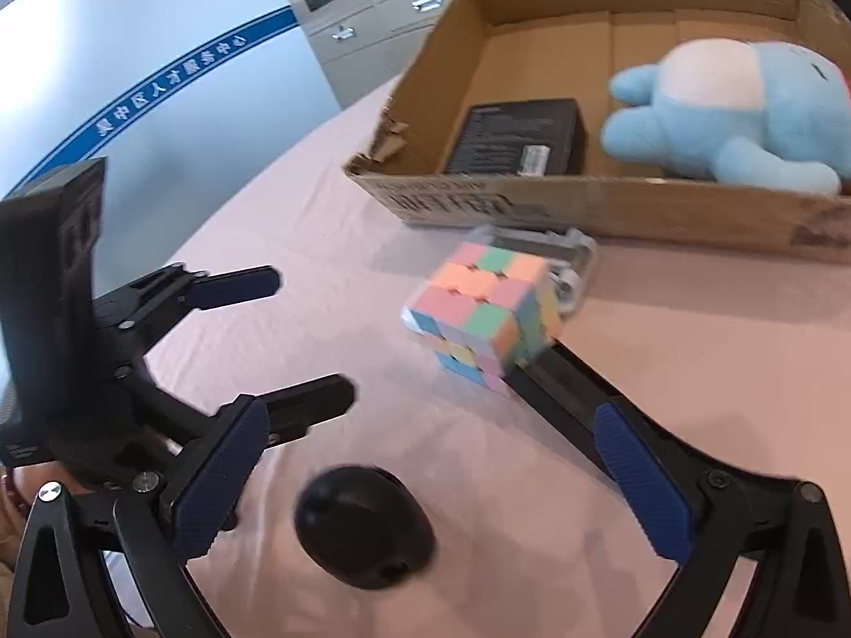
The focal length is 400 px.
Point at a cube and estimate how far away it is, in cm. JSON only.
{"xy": [486, 313], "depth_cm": 17.9}
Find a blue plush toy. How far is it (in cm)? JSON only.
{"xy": [756, 135], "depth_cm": 16.2}
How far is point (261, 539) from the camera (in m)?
0.18
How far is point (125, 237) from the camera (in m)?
1.08
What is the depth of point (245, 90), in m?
1.25
